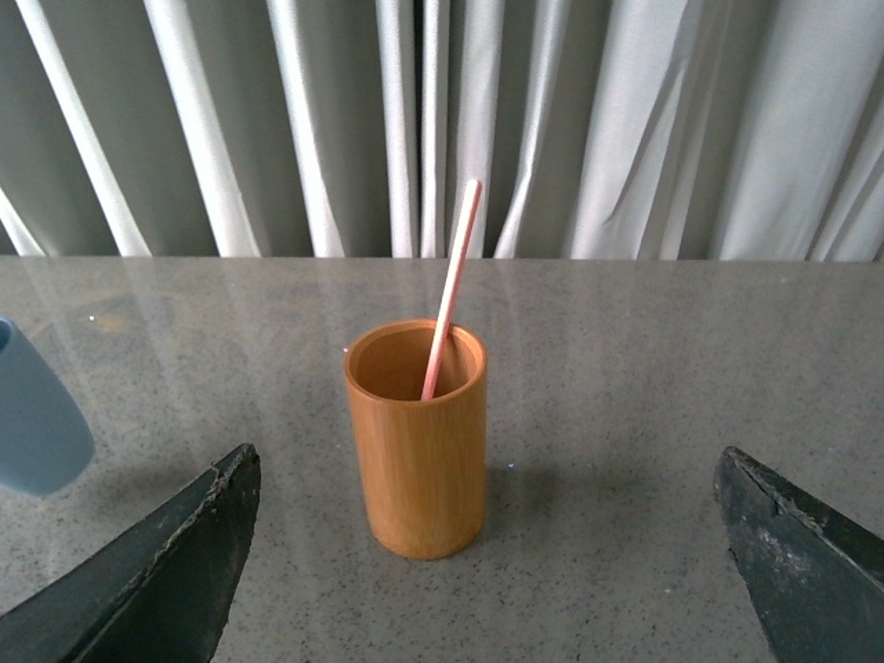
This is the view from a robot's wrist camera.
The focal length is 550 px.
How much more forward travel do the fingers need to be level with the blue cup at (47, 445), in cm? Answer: approx. 16.8 centimetres
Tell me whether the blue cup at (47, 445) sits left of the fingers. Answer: yes
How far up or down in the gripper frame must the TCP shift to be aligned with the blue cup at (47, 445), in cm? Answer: 14.5 centimetres down
